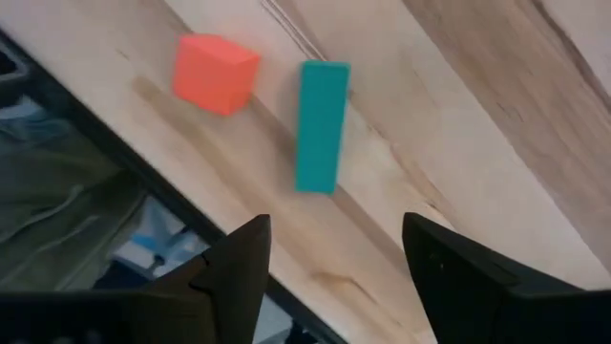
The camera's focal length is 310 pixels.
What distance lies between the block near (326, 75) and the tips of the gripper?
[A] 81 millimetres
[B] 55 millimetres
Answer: A
